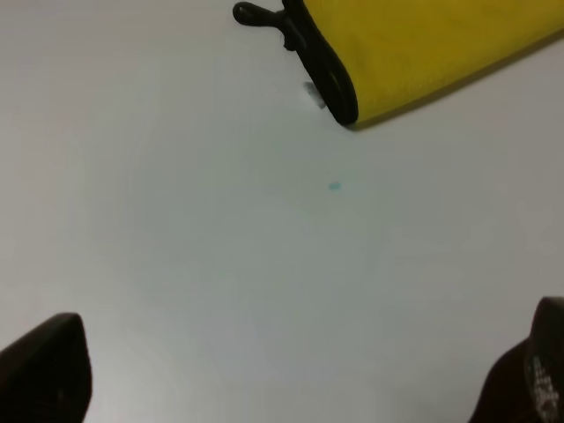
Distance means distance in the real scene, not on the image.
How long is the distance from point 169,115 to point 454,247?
245mm

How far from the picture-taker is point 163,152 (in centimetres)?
42.8

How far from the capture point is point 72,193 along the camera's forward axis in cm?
42.1

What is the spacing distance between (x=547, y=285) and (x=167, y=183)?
0.282 metres

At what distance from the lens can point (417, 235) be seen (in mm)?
387

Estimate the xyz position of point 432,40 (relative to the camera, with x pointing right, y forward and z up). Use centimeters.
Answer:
(11.8, 42.0, 13.1)

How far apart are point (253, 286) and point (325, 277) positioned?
5.2 centimetres

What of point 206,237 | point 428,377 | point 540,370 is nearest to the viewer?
point 540,370

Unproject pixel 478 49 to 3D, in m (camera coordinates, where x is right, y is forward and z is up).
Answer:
(0.151, 0.414, 0.122)

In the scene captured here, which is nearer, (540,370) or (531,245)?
(540,370)

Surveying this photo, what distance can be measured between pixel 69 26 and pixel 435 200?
351 millimetres

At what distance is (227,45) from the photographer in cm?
46.2

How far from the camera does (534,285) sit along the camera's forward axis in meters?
0.365

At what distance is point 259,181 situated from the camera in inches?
16.22

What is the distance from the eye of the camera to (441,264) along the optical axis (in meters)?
0.377

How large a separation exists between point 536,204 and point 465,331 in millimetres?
108

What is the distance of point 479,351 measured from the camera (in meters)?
0.352

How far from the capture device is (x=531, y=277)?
1.206 feet

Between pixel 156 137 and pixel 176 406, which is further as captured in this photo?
pixel 156 137

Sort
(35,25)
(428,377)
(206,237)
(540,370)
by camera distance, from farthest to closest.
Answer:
1. (35,25)
2. (206,237)
3. (428,377)
4. (540,370)

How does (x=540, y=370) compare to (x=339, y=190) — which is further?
(x=339, y=190)

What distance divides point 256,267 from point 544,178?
0.219 metres

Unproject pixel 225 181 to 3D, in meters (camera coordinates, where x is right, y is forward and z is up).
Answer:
(-0.043, 0.414, 0.022)
